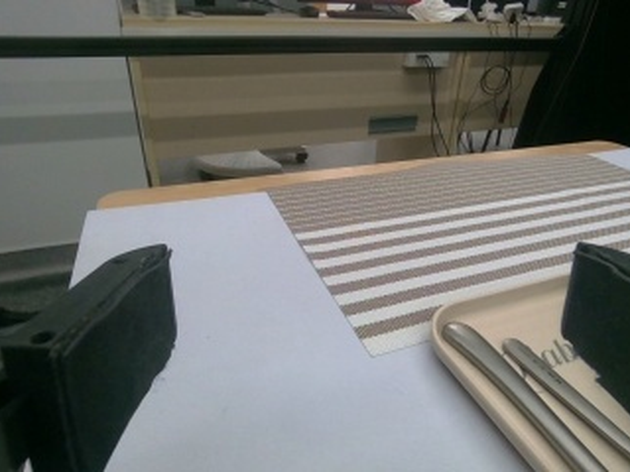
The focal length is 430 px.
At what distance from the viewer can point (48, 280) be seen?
52.83 inches

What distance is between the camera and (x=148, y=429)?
0.650ft

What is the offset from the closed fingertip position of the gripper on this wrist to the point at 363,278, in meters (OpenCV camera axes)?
(0.023, 0.023, 0.195)

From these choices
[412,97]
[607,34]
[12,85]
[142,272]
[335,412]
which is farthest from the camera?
[412,97]

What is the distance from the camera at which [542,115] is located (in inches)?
58.27

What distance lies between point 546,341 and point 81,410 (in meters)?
0.258

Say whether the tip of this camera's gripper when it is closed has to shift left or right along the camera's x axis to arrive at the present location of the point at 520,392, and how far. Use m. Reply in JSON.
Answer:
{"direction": "right", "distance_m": 0.091}

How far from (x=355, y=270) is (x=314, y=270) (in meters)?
0.031

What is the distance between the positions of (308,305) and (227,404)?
0.087 m

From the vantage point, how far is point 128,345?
0.076m

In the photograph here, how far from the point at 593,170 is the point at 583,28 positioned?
1.061 m

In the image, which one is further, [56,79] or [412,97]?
[412,97]

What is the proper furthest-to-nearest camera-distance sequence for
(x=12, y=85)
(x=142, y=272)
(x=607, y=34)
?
(x=607, y=34) → (x=12, y=85) → (x=142, y=272)

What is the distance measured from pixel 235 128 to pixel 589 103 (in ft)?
3.880

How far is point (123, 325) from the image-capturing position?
74 mm

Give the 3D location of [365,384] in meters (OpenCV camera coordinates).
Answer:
(0.026, 0.078, 0.223)

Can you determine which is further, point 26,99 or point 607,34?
point 607,34

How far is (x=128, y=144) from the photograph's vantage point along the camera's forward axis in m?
1.312

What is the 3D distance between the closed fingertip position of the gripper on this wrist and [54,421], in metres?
0.075

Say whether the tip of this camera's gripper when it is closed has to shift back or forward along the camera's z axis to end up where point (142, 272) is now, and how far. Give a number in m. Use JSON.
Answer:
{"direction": "back", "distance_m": 0.029}

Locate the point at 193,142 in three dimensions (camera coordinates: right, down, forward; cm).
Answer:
(-40.2, -31.1, 142.4)

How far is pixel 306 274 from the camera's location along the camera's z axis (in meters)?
0.310

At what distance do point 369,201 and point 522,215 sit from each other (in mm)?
147

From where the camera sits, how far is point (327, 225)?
0.379m

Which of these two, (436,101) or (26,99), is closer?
(26,99)

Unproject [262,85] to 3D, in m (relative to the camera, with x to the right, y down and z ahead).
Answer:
(-0.171, -0.495, 1.405)

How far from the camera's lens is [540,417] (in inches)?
7.74
